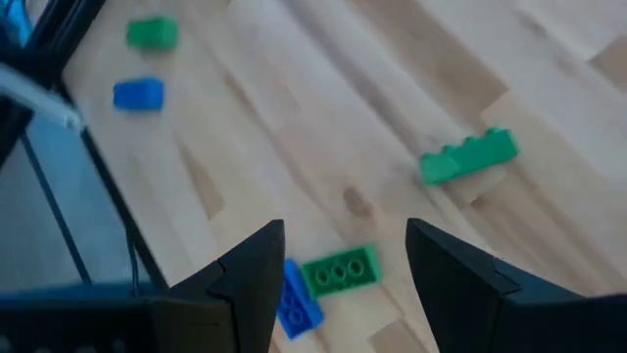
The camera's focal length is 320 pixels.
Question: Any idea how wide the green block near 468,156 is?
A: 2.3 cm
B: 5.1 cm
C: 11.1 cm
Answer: A

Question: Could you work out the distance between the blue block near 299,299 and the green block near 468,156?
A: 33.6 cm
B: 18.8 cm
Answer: B

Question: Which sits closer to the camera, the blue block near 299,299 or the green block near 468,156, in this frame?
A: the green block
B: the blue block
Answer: A

